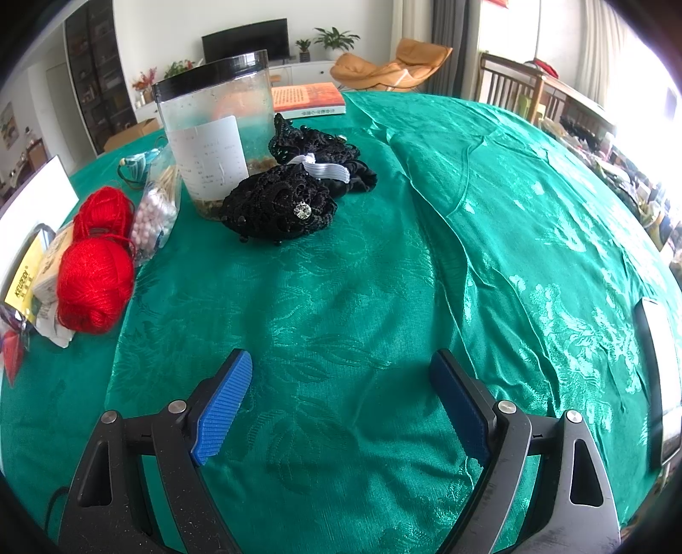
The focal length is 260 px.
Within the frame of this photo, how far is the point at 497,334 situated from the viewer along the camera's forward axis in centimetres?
12.1

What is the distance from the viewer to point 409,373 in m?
0.113

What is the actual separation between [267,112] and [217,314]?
13.7cm

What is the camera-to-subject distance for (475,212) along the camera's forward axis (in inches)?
7.21

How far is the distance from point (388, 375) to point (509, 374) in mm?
64

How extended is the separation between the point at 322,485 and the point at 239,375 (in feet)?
0.189

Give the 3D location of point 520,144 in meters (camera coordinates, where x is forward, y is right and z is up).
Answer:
(0.299, 0.290, 0.218)

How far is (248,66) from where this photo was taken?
0.112 metres

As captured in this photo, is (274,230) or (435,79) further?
(435,79)

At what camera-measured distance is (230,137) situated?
0.451ft

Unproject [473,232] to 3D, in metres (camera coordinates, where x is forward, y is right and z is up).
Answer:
(0.167, 0.096, 0.035)

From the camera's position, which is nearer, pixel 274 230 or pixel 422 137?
pixel 274 230

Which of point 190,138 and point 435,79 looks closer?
point 190,138

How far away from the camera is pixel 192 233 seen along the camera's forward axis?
179mm

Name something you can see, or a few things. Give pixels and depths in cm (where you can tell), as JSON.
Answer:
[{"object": "phone", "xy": [659, 379]}, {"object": "rhinestone", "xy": [303, 210], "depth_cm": 13.0}, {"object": "black lid", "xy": [212, 74], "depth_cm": 10.2}]

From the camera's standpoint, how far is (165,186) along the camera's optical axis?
0.483 ft

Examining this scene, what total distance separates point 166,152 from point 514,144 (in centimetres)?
44.5

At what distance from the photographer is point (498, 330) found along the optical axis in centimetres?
12.2
